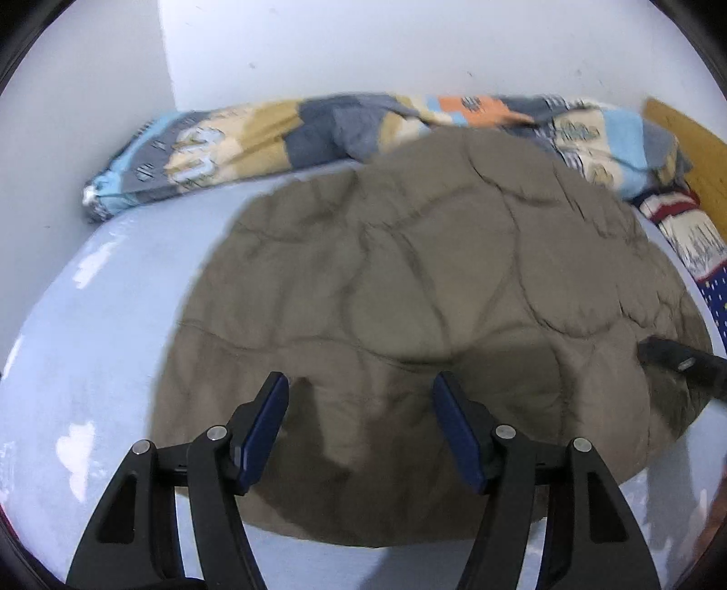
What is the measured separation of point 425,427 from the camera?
0.366ft

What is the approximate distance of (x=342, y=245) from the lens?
7.16 inches

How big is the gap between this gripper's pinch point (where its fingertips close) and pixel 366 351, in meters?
0.01

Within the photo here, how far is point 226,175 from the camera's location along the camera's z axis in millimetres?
477

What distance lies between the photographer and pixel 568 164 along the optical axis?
0.39 meters

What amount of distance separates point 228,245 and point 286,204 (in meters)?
0.06

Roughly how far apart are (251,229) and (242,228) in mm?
14

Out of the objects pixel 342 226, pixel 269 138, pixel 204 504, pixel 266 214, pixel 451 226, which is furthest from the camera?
pixel 269 138

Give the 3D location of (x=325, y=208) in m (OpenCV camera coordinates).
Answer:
(-0.029, -0.078, 0.216)

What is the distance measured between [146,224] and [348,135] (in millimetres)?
446

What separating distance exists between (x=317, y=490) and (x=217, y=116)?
32.22 inches

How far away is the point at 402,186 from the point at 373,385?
138mm

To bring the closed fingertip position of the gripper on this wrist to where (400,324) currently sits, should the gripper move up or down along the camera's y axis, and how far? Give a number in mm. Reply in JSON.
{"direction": "up", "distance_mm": 25}

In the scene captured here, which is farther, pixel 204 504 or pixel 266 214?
pixel 266 214

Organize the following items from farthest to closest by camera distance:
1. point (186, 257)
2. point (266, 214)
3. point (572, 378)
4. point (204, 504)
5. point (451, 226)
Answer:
point (186, 257), point (266, 214), point (451, 226), point (572, 378), point (204, 504)

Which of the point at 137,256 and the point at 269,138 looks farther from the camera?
the point at 269,138

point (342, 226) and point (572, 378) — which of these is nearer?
point (572, 378)

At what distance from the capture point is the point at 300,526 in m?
0.09

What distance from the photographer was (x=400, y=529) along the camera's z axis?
0.286ft

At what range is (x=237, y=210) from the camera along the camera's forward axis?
417mm

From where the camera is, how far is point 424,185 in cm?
17.6

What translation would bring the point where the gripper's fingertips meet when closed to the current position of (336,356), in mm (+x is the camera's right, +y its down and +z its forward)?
(-12, -9, 7)

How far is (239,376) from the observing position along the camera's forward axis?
0.449ft

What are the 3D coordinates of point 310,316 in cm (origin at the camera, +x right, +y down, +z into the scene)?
(-2.8, 0.7, 15.2)

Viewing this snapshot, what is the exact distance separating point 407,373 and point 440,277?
0.05 metres

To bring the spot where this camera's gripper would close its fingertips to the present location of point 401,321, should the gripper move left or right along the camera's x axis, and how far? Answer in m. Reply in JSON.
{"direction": "right", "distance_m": 0.020}

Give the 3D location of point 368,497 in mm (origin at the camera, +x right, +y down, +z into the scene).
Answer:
(3, 82, 99)
